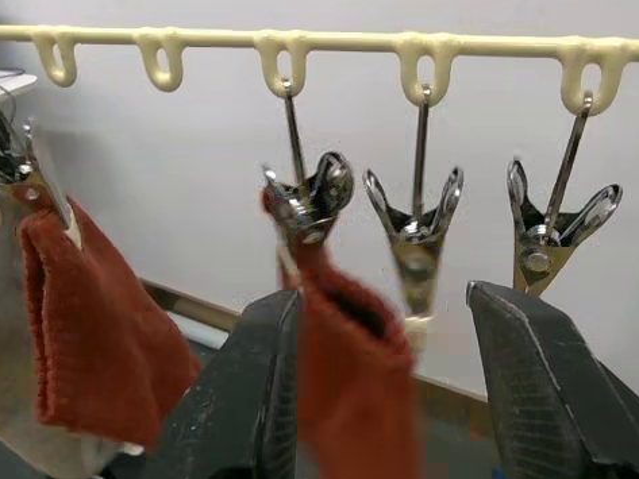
Prompt: Give the depth of point column 265, row 374 relative to the camera. [millimetres]
Response: 72

Prompt: What depth would a depth sensor at the camera report for point column 64, row 306? [millimetres]
Response: 214

Prompt: Does the camera see point column 54, row 216 at a greater distance than point column 268, row 317? Reply YES or NO.
Response: YES

Prompt: Point column 608, row 49 — depth? [millimetres]
Response: 150

Prompt: Find the distance between point column 289, row 309 and the camera. [millimetres]
Response: 89

Prompt: What depth does the camera see point column 70, row 358 at? [millimetres]
Response: 217

Prompt: Not the pixel distance, the real one: how far is point column 265, row 374 from point column 54, row 216? [millimetres]
Response: 177

